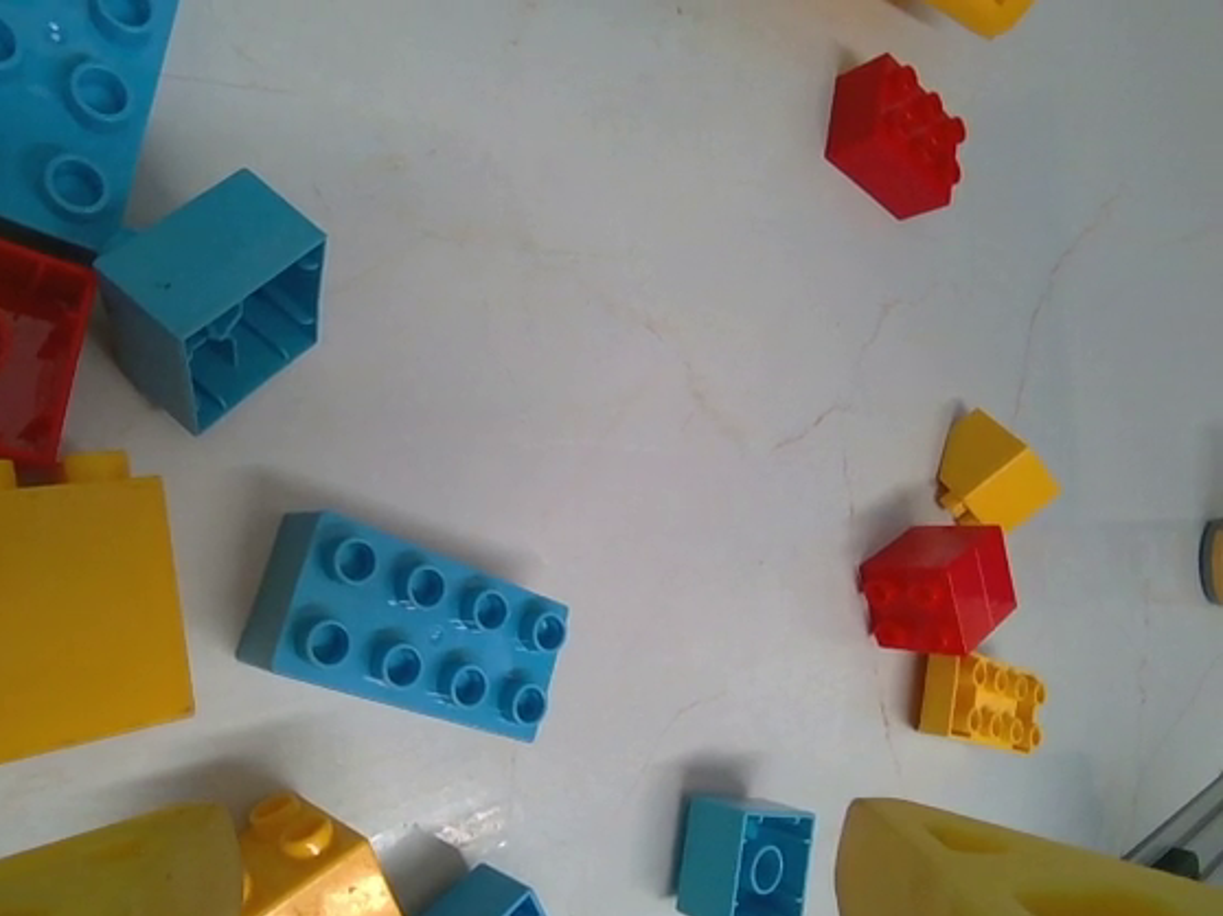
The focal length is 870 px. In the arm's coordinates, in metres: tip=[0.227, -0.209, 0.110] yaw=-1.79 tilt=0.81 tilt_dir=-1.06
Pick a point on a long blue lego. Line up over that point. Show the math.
Long blue lego: pixel (369, 614)
Where the gripper would land: (236, 726)
Gap right in the image ≈ 0.019 m
Gap up in the image ≈ 0.022 m
Image right, in the arm's axes = (cos(yaw), sin(yaw)) = (cos(-1.79), sin(-1.79)) = (-0.217, -0.976)
Image up, in the arm's axes = (-sin(yaw), cos(yaw)) = (0.976, -0.217)
Move = gap right * image right + gap up * image up = 0.019 * (-0.217, -0.976) + 0.022 * (0.976, -0.217) = (0.017, -0.023) m
Target = tip + move = (0.227, -0.209) + (0.017, -0.023) = (0.244, -0.232) m
Distance to move = sqrt(0.017^2 + (-0.023)^2) = 0.029 m
Lined up to begin with (within 0.02 m)? 0.029 >= 0.02, so no
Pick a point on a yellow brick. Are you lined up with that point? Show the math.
Yellow brick: pixel (55, 601)
Where the gripper would land: (236, 726)
Gap right in the image ≈ -0.037 m
Gap up in the image ≈ 0.025 m
Image right, in the arm's axes = (cos(yaw), sin(yaw)) = (cos(-1.79), sin(-1.79)) = (-0.217, -0.976)
Image up, in the arm's axes = (-sin(yaw), cos(yaw)) = (0.976, -0.217)
Move = gap right * image right + gap up * image up = -0.037 * (-0.217, -0.976) + 0.025 * (0.976, -0.217) = (0.032, 0.031) m
Target = tip + move = (0.227, -0.209) + (0.032, 0.031) = (0.259, -0.178) m
Distance to move = sqrt(0.032^2 + 0.031^2) = 0.045 m
Lined up (within 0.02 m)? 0.045 >= 0.02, so no
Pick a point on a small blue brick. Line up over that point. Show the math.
Small blue brick: pixel (211, 294)
Where the gripper would land: (236, 726)
Gap right in the image ≈ -0.017 m
Gap up in the image ≈ 0.073 m
Image right, in the arm's axes = (cos(yaw), sin(yaw)) = (cos(-1.79), sin(-1.79)) = (-0.217, -0.976)
Image up, in the arm's axes = (-sin(yaw), cos(yaw)) = (0.976, -0.217)
Move = gap right * image right + gap up * image up = -0.017 * (-0.217, -0.976) + 0.073 * (0.976, -0.217) = (0.075, 0.001) m
Target = tip + move = (0.227, -0.209) + (0.075, 0.001) = (0.302, -0.208) m
Distance to move = sqrt(0.075^2 + 0.001^2) = 0.075 m
Lined up to begin with (within 0.02 m)? 0.075 >= 0.02, so no
